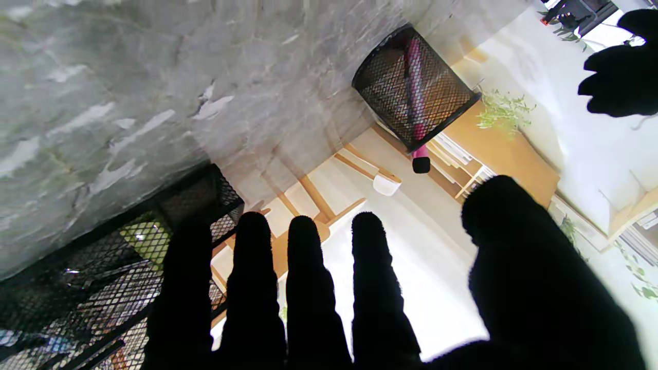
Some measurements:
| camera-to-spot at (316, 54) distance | 0.20 metres |
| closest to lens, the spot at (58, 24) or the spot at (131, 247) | the spot at (58, 24) |
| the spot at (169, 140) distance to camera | 0.16 metres |
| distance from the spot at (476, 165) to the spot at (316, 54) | 0.50 metres |
